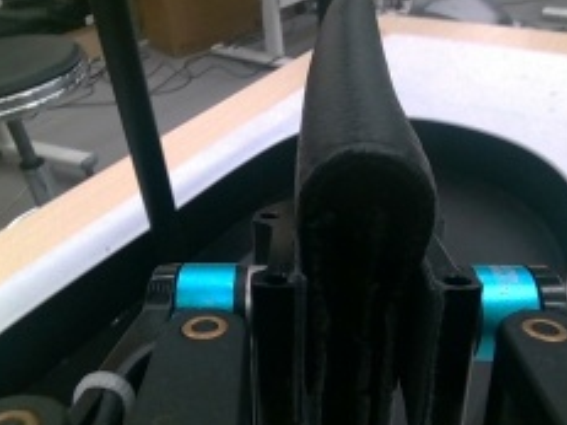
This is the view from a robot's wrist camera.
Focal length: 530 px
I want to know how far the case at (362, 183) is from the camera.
8.2 centimeters

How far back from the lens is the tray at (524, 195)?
25.6 centimeters

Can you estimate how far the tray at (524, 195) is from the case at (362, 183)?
20.4 centimeters

